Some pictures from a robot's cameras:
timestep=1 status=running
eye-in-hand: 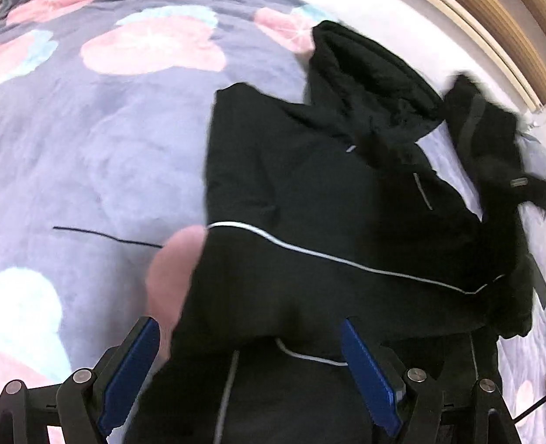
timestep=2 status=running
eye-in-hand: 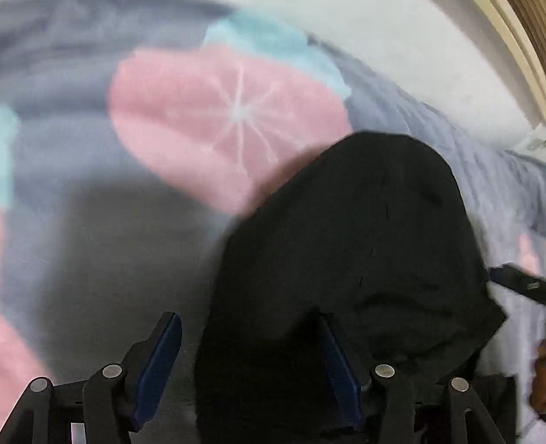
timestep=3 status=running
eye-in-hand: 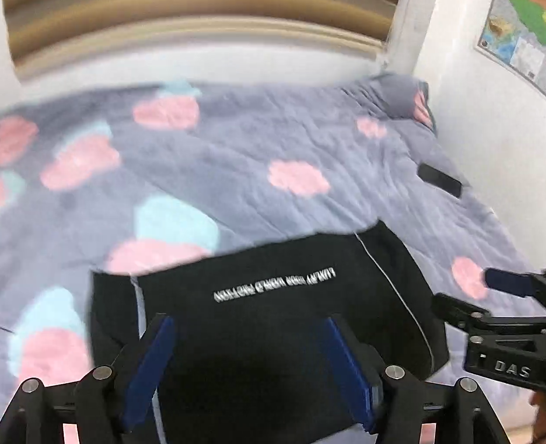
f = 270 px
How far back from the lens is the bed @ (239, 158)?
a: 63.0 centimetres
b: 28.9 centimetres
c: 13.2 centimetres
a

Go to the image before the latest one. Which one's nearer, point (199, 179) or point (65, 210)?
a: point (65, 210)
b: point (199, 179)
a

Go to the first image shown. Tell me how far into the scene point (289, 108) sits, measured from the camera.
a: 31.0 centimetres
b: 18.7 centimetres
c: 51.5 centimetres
a

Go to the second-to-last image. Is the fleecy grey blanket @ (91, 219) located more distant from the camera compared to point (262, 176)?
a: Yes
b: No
b

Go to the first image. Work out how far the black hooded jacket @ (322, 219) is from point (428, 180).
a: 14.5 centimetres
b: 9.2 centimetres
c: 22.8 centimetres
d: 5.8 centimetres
c

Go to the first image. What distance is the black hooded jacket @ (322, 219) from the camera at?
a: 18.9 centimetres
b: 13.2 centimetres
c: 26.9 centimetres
c

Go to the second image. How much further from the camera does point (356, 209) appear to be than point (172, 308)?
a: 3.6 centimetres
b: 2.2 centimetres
b

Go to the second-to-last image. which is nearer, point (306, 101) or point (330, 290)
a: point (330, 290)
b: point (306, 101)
a

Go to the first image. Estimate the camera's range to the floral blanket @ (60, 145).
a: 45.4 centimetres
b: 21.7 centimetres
b

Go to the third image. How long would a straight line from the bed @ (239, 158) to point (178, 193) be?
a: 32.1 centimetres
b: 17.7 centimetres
b

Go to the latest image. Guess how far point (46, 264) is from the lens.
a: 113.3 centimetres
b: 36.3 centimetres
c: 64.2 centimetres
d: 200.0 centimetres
b

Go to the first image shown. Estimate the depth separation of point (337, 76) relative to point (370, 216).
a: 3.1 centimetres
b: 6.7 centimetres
b

